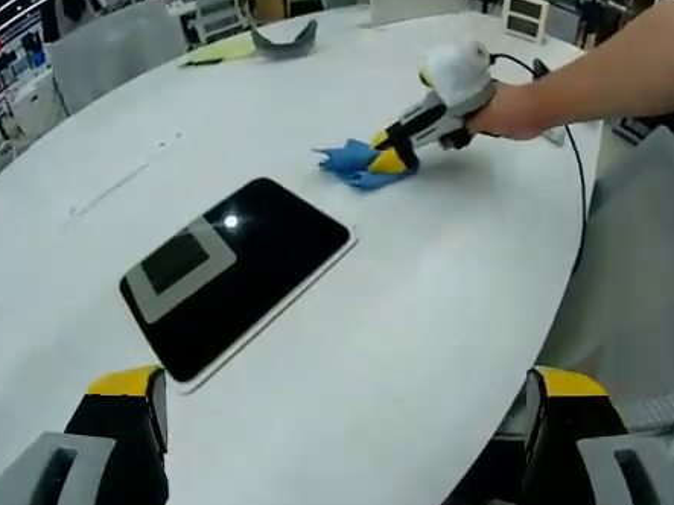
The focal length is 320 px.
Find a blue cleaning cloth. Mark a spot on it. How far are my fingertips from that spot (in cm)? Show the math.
Where the fingertips would meet: pixel (331, 356), depth ≈ 12.4 cm
Blue cleaning cloth: pixel (347, 161), depth ≈ 38.2 cm
Forward = object depth - fingertip depth = 38.2 - 12.4 = 25.8 cm
Right of the fingertips ≈ 1.5 cm
Down from the fingertips ≈ -13.5 cm
Straight-line distance = sqrt(forward^2 + right^2 + down^2) = sqrt(25.8^2 + 1.5^2 + (-13.5)^2) = 29.2 cm
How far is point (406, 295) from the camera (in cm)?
29.2
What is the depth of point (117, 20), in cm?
71.7
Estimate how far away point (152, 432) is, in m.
0.071
